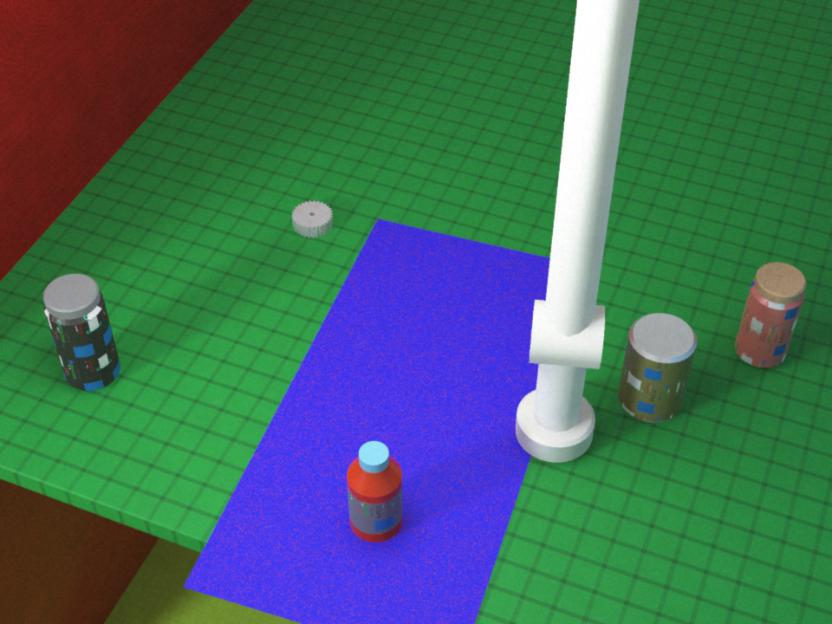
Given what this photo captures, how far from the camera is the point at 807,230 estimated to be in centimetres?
165.5

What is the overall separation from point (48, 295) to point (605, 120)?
65.0 cm

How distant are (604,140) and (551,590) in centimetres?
46.8

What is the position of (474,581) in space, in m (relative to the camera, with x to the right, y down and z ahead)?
(0.060, 0.276, 1.288)

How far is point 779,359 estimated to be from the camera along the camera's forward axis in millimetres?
1477

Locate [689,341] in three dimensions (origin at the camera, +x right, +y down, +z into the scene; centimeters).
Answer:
(29.7, 3.2, 136.9)

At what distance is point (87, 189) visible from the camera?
170.8 cm

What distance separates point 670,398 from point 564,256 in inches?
11.15

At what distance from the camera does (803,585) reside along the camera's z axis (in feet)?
4.22

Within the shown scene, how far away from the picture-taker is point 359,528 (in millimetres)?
1311

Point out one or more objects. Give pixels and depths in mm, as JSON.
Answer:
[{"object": "jar", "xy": [770, 315], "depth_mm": 1420}, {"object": "can", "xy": [656, 367], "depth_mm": 1361}]

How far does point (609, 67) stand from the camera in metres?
1.06

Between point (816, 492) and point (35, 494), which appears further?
point (35, 494)

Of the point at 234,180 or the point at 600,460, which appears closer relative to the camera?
the point at 600,460

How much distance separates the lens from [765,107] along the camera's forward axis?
1.84 metres

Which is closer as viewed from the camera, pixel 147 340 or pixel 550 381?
pixel 550 381

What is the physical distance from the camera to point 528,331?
5.013 feet

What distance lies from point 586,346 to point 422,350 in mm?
289
